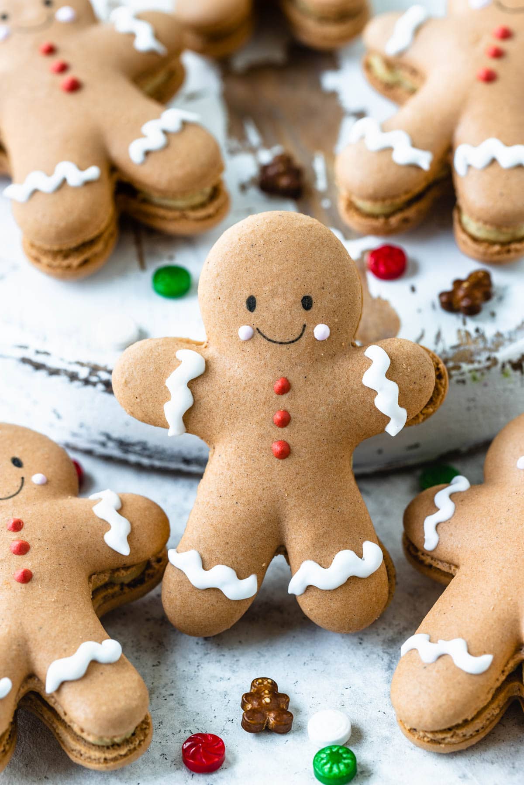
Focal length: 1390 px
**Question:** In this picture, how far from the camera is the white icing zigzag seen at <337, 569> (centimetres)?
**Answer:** 24.9

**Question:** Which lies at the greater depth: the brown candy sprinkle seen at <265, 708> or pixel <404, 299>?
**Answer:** pixel <404, 299>

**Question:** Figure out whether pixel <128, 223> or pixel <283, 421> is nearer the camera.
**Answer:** pixel <283, 421>

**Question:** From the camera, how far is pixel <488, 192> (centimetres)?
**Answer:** 27.8

